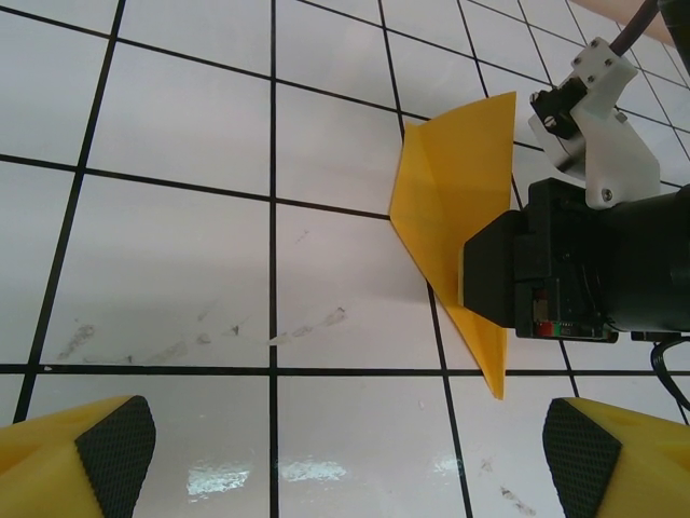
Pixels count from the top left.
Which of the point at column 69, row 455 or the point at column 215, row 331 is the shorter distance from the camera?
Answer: The point at column 69, row 455 is the nearer one.
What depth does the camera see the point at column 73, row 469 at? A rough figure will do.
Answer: The point at column 73, row 469 sits about 69 millimeters away.
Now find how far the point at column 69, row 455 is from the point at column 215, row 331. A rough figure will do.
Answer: Around 139 millimeters.
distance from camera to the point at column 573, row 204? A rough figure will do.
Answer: Looks like 181 millimeters.
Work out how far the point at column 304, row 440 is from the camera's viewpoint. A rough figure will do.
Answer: About 199 millimeters from the camera.
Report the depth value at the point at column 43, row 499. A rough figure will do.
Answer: Maybe 63 millimeters.
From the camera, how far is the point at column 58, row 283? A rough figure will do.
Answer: 188 millimeters or so.
